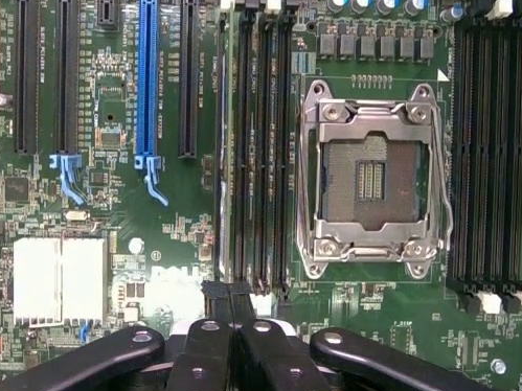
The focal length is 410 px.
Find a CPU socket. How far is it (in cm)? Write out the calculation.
Position in the image: (372, 203)
Edges: (374, 100), (374, 261)
Apparent size = 261 - 100 = 161 px
Real size ≈ 8.4 cm
Depth = focal length * real size / apparent size = 410 * 8.4 / 161 = 21.4 cm
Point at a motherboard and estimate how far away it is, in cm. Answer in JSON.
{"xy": [277, 101], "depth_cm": 21.4}
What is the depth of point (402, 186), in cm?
21.7
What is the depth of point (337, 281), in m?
0.219
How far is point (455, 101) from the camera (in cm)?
21.7
